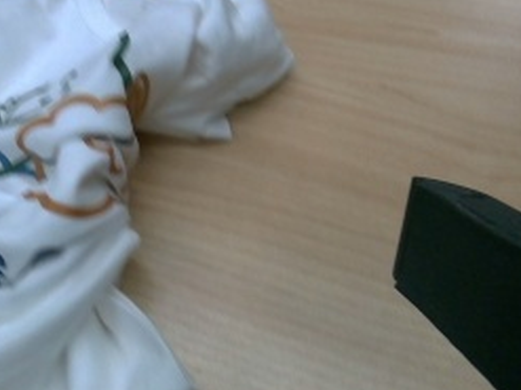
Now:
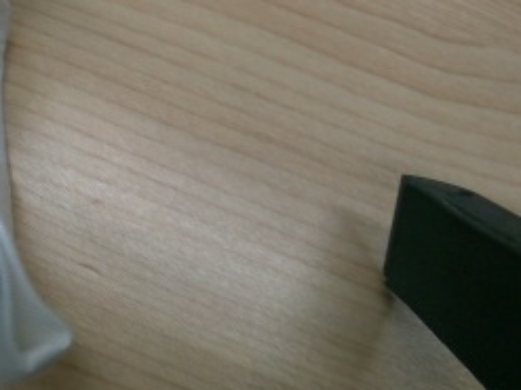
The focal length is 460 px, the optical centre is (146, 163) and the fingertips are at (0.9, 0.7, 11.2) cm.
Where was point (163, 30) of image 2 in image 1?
[228, 255]
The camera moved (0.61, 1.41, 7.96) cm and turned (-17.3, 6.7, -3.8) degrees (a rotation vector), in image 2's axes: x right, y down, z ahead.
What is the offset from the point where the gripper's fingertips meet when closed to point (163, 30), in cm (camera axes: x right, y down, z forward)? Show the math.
Same point in image 1: (228, 255)
Lens distortion: small
With the camera's turn undone = (228, 255) rotated by (17.3, -6.7, 3.8) degrees = (171, 118)
Disparity in y = 118 - 30 = 88 px
Pixels from centre = 118 - 163 = -45 px
Depth = (focal length * move down - pixels from centre * move ahead) / disparity = (460 * 1.41 - (-45) * 7.96) / 88 = (648.6 - (-358.2)) / 88 = 1006.8 / 88 = 11.4 cm
Right of the camera = (x - centre x) * depth / focal length = (163 - 146) * 11.4 / 460 = 0.4 cm
Down from the camera = (y - centre y) * depth / focal length = (30 - 163) * 11.4 / 460 = -3.3 cm
Offset = (right, down, depth) - fingertips = (0.4, -3.3, 11.4) - (0.9, 0.7, 11.2) = (-0.5, -4.0, 0.2) cm
Between the fingers? no
